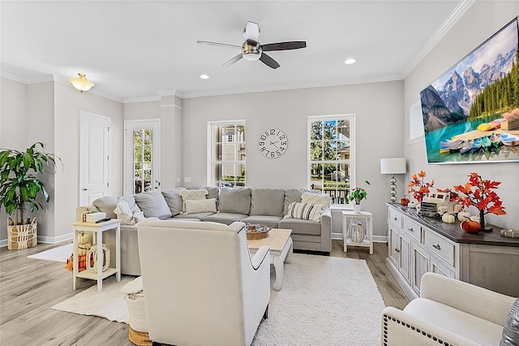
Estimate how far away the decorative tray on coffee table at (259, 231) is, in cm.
298.0
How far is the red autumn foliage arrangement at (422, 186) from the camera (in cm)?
262.3
